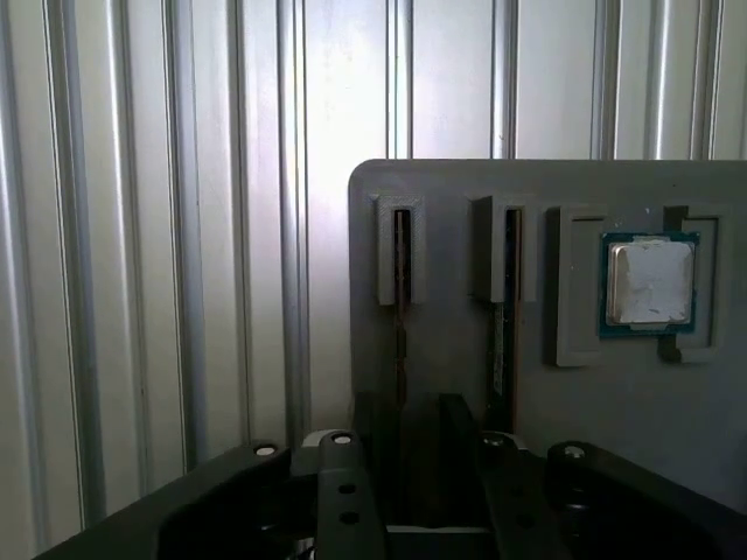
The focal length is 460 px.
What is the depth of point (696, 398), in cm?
17.8
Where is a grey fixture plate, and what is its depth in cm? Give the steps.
Location: (657, 401)
Opposite edges: (547, 161), (547, 446)
Apparent span = 446 - 161 = 285 px
Actual span ≈ 10.7 cm
Distance = focal length × actual span / apparent span = 460 × 10.7 / 285 = 17.3 cm
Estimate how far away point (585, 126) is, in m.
0.173
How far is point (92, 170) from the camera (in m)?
0.165
